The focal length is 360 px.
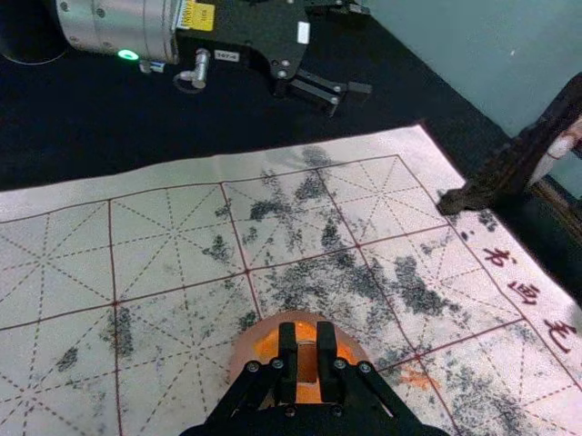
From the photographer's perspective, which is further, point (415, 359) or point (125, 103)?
point (125, 103)

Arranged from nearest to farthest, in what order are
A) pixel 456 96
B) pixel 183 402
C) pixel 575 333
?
pixel 183 402 < pixel 575 333 < pixel 456 96

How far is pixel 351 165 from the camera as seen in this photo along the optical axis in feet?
1.23

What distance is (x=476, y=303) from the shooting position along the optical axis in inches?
11.16

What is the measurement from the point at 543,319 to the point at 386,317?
12.6cm

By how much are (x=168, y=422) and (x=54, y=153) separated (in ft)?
0.89

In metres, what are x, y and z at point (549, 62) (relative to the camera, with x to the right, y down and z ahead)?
(0.277, -0.166, 0.377)

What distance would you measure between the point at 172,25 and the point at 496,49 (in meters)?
0.38

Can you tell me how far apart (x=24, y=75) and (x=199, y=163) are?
0.837 ft

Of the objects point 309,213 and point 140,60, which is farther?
point 309,213

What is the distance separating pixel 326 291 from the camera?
0.28 meters

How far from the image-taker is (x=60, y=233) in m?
0.29

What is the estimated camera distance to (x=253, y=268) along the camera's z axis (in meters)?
0.28

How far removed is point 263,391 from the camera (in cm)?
12.3

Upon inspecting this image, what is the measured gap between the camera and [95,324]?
0.25 metres

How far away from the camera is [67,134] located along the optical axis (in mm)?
359

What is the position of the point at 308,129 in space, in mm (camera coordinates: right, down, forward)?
(22, -100, 405)
